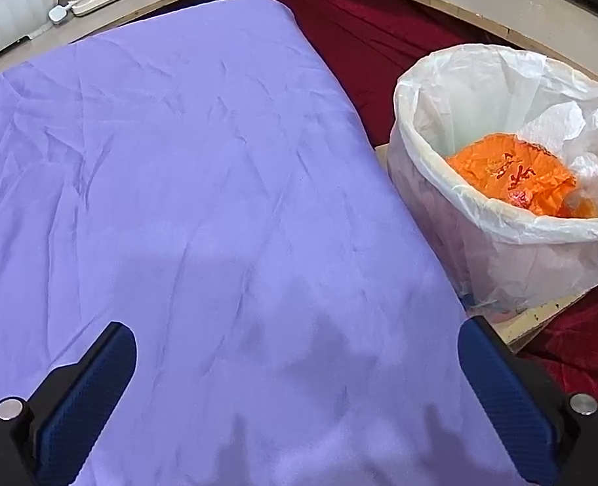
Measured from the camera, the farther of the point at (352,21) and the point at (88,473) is the point at (352,21).
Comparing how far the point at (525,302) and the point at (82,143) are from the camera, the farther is the point at (82,143).
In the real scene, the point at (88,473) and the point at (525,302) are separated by 35.0 centimeters, point to point.
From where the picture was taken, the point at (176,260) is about 27.3 centimeters away.
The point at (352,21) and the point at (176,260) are 58.6 centimeters apart.
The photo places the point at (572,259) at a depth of 26.0 centimeters.
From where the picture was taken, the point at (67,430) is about 7.1 centimeters away.
